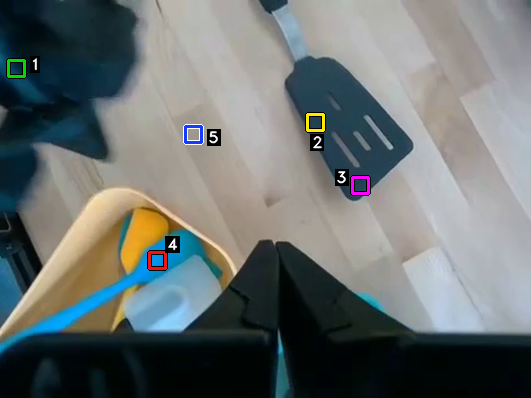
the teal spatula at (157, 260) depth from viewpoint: 31.4 cm
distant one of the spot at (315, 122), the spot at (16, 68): the spot at (315, 122)
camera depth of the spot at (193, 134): 37.3 cm
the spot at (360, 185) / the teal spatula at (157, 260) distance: 19.3 cm
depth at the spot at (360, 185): 33.0 cm
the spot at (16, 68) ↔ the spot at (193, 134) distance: 19.6 cm
